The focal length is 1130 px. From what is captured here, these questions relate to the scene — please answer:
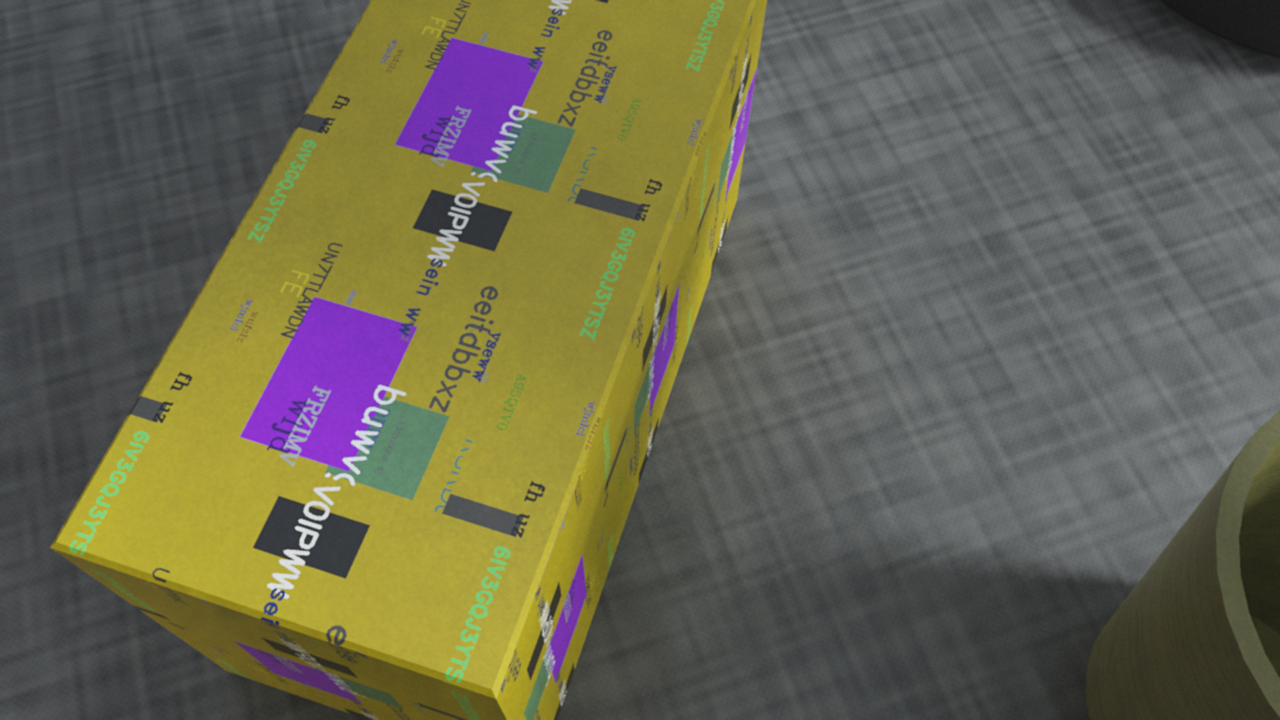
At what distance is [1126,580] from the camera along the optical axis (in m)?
0.225

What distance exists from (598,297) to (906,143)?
137mm

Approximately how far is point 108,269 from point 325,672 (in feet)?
0.429

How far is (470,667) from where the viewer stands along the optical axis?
14.1 cm

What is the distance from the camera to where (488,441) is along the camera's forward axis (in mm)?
155

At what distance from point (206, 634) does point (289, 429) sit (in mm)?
43

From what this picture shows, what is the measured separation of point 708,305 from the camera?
253 mm

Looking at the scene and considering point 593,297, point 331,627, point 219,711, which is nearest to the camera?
point 331,627

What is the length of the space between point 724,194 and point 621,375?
3.18 inches

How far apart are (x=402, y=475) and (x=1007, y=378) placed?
14.6cm

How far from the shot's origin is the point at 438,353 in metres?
0.161

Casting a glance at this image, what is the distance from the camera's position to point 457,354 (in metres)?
0.161

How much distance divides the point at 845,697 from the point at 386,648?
0.105 m

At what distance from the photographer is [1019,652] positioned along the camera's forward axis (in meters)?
0.218

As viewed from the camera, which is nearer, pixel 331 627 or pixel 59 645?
pixel 331 627

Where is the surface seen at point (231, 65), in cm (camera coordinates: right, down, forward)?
(-10.2, -7.4, 28.3)

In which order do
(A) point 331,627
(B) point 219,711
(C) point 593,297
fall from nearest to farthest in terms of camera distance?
(A) point 331,627 < (C) point 593,297 < (B) point 219,711

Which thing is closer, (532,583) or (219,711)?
(532,583)

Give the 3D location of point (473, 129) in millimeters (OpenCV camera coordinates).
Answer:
(-26, -37, 180)

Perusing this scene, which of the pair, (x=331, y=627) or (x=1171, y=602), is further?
(x=1171, y=602)

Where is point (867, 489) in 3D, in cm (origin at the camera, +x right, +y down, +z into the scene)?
(4.7, 2.7, 23.3)

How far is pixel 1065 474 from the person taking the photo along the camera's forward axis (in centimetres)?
23.6

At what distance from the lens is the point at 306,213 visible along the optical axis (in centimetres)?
17.2
